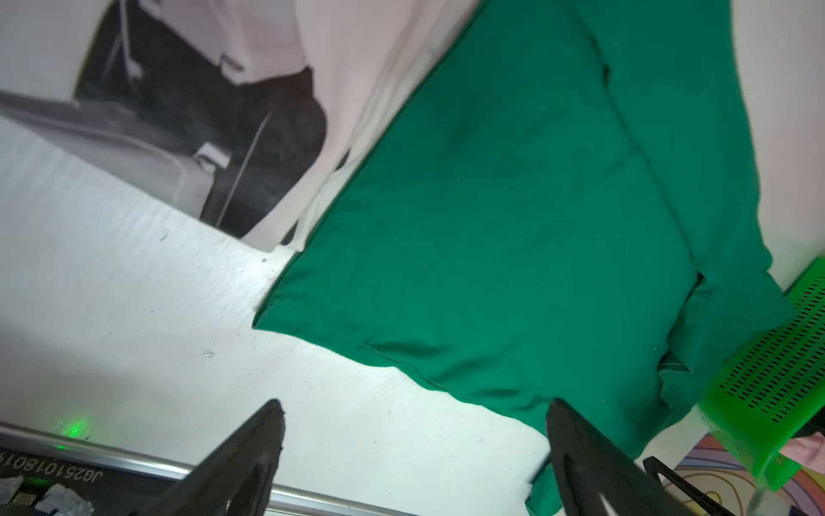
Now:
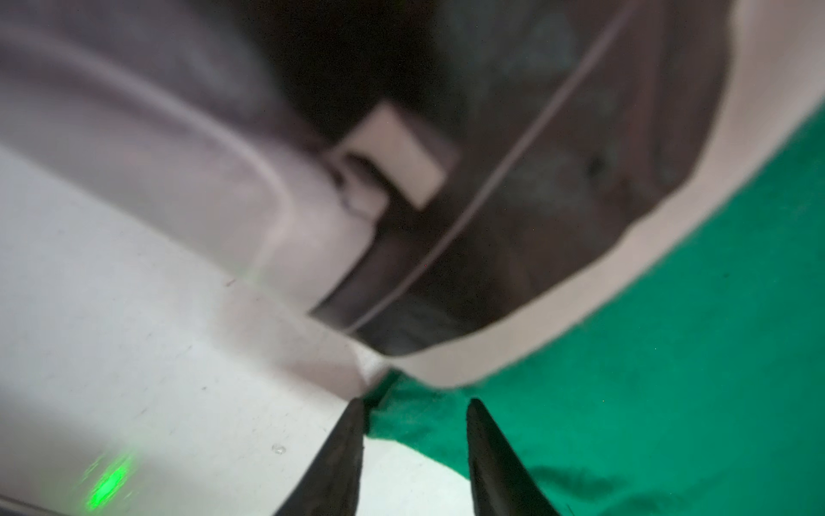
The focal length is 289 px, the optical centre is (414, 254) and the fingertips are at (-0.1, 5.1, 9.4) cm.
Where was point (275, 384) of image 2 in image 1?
[200, 303]
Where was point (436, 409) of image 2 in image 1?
[306, 305]
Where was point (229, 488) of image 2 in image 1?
[176, 392]
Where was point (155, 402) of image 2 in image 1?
[118, 325]
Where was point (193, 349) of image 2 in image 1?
[142, 284]
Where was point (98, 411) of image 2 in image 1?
[78, 336]
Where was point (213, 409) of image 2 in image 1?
[159, 327]
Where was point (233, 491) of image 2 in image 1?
[179, 394]
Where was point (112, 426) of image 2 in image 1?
[88, 348]
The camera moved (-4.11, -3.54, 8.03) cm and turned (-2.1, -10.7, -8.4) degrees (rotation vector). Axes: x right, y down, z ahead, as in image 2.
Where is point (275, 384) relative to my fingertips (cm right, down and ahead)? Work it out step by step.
Same point in image 1: (200, 303)
Lens distortion: small
With the camera's turn undone = (200, 303) rotated by (2.1, 10.7, 8.4) degrees = (271, 263)
Disparity in y = 263 - 384 = -121 px
Pixels from centre = 263 - 254 = 9 px
Depth = (focal length * move down - pixels from centre * move ahead) / disparity = (289 * (-3.54) - 9 * 8.03) / (-121) = (-1023.06 - 72.27) / (-121) = -1095.33 / (-121) = 9.1 cm
Right of the camera ≈ -4.4 cm
Down from the camera ≈ 3.8 cm
Offset = (right, down, depth) - fingertips = (-4.4, 3.8, 9.1) - (-0.1, 5.1, 9.4) = (-4.3, -1.3, -0.3) cm
Between the fingers? maybe
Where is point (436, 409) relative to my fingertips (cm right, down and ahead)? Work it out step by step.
Same point in image 1: (306, 305)
Lens distortion: small
With the camera's turn undone = (306, 305) rotated by (2.1, 10.7, 8.4) degrees = (359, 280)
Disparity in y = 280 - 409 = -129 px
Pixels from centre = 280 - 254 = 26 px
Depth = (focal length * move down - pixels from centre * move ahead) / disparity = (289 * (-3.54) - 26 * 8.03) / (-129) = (-1023.06 - 208.78) / (-129) = -1231.84 / (-129) = 9.5 cm
Right of the camera ≈ 0.7 cm
Down from the camera ≈ 4.8 cm
Offset = (right, down, depth) - fingertips = (0.7, 4.8, 9.5) - (-0.1, 5.1, 9.4) = (0.8, -0.3, 0.1) cm
Between the fingers? yes
